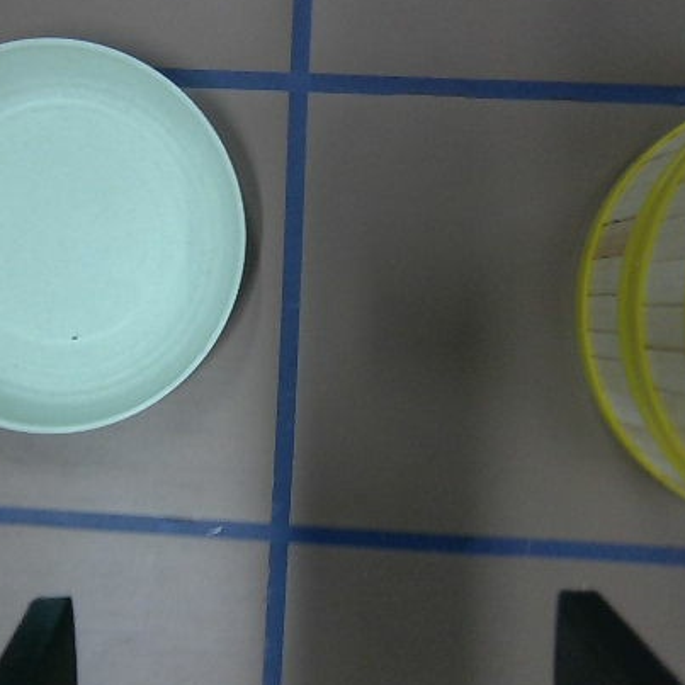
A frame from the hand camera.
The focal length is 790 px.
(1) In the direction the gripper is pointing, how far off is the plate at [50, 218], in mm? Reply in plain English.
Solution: Along the tool axis, the plate at [50, 218] sits beyond the tool tip by 270 mm.
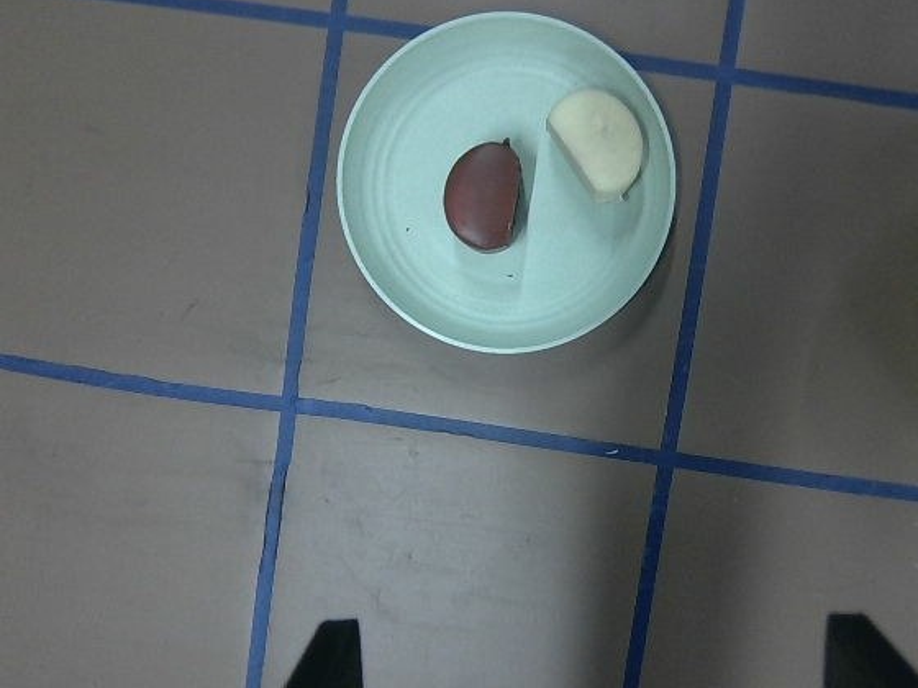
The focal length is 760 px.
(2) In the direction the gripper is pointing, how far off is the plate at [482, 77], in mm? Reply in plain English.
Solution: Along the tool axis, the plate at [482, 77] sits beyond the tool tip by 324 mm.
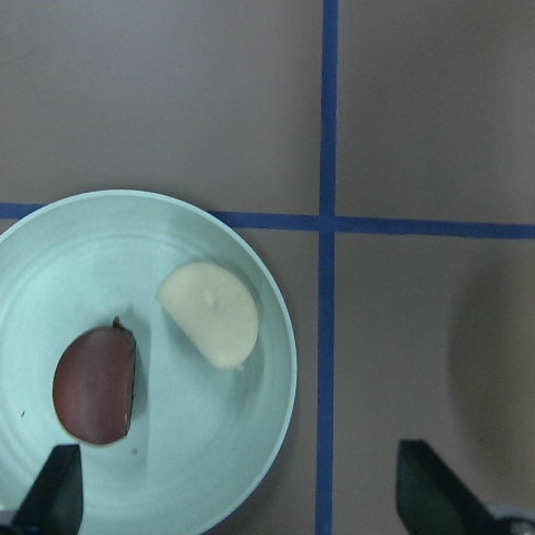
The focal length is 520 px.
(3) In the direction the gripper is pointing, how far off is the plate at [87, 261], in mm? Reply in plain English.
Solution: Along the tool axis, the plate at [87, 261] sits beyond the tool tip by 157 mm.
